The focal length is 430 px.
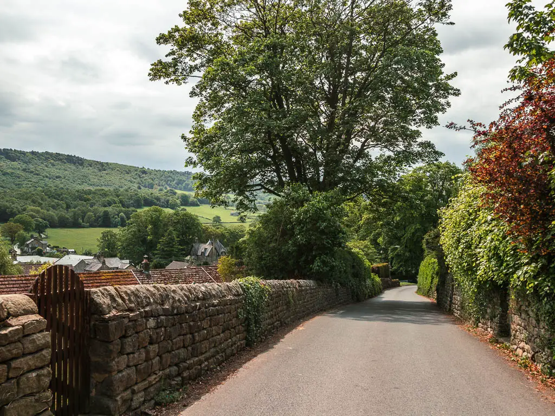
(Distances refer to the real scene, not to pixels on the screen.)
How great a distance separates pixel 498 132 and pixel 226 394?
6.27 metres

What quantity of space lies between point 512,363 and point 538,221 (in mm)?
3163

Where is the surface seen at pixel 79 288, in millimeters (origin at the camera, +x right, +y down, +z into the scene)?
(-2145, 880, 4668)

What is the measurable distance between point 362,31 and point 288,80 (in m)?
4.84

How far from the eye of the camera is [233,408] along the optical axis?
5.55 metres

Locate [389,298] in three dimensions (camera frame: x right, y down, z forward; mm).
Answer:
(8096, 6535, 30953)

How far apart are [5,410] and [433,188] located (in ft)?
139

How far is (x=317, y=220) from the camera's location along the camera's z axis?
19203 mm

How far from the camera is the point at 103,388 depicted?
479cm

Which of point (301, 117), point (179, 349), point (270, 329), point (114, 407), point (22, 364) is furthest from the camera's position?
point (301, 117)

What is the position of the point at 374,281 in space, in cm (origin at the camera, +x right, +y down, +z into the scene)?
(795, 604, 3534)

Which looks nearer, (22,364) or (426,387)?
(22,364)

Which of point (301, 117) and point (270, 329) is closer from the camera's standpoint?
point (270, 329)

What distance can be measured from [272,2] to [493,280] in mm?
18384

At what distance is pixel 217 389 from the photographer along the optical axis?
21.0 feet

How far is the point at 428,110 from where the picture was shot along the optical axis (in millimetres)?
21500

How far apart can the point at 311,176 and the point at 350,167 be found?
220cm

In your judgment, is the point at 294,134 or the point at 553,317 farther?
the point at 294,134

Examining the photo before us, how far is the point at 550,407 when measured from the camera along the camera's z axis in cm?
571

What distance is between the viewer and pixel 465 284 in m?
12.5

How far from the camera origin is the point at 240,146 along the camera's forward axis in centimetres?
2119

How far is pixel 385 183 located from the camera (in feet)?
74.7

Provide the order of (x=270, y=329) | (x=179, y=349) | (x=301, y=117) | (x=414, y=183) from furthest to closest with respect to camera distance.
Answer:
(x=414, y=183), (x=301, y=117), (x=270, y=329), (x=179, y=349)
